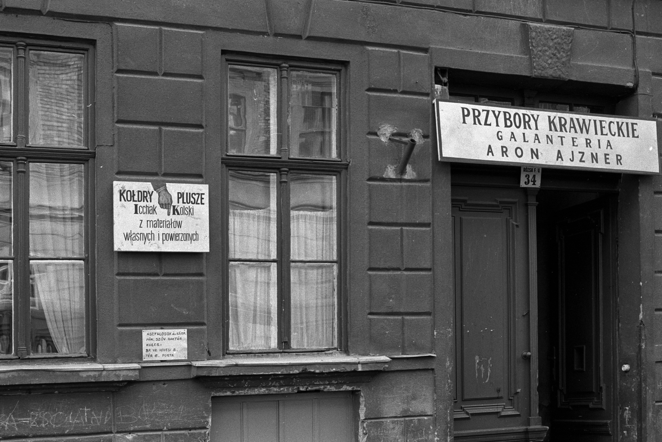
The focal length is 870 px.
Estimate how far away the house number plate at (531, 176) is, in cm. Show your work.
Edges: (530, 166), (530, 187)
Physical size ≈ 20.1 cm
Size in pixels = 187 - 166 = 21 px
Depth = focal length × physical size / size in pixels = 870 × 20.1 / 21 = 832.7 cm
